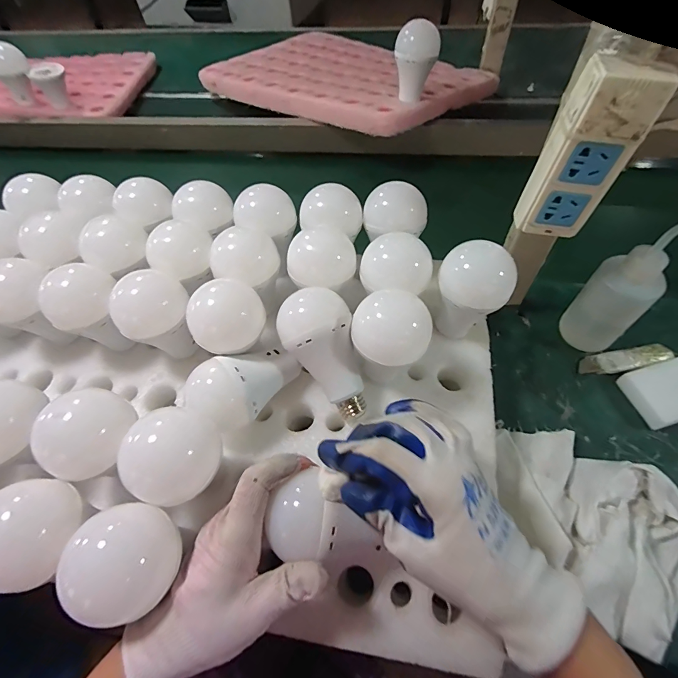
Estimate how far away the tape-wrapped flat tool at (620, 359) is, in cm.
44.0
